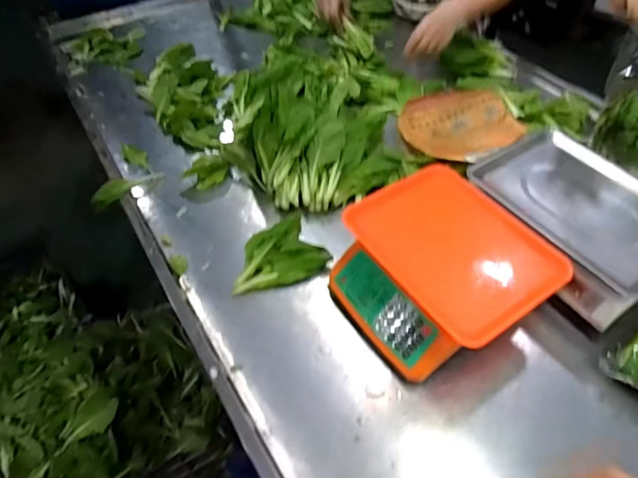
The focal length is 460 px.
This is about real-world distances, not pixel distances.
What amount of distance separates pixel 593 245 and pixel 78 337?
123.8cm

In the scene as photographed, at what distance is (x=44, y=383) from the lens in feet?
3.77

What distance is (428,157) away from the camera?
3.146 ft

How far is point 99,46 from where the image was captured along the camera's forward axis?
4.369ft

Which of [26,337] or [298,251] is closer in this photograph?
[298,251]

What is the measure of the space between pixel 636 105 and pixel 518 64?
1.677ft

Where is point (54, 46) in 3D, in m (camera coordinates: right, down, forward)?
(-0.731, -0.533, 1.305)

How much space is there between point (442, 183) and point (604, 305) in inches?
12.23

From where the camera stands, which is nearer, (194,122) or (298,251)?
(298,251)

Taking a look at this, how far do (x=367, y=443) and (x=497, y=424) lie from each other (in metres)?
0.18

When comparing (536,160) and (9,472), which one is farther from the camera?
(9,472)

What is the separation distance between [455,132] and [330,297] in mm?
523

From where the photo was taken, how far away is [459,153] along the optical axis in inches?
37.55

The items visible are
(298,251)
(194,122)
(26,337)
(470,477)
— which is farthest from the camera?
(26,337)

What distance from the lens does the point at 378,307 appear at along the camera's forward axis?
698mm

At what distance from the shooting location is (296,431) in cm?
62.5

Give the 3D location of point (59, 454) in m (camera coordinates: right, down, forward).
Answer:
(-0.594, 0.495, 1.063)

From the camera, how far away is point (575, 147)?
83.9 cm

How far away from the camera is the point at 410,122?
106.7 cm

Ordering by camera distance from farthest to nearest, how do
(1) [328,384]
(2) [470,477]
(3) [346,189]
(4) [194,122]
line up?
(4) [194,122] > (3) [346,189] > (1) [328,384] > (2) [470,477]

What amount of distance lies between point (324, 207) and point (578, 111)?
0.69m

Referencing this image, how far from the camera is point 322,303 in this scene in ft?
2.53

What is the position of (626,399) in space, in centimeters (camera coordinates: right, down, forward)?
(45.8, 23.9, 65.5)
